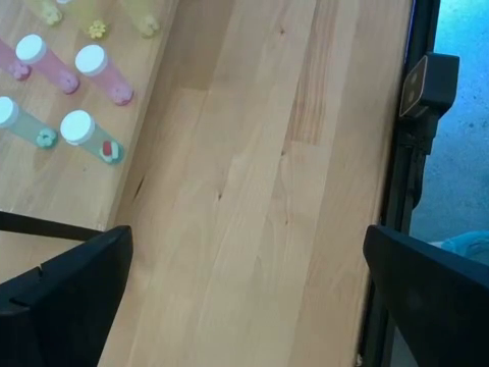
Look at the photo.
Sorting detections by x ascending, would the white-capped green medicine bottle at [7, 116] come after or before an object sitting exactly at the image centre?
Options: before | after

before

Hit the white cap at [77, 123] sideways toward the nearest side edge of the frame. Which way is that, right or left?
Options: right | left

left

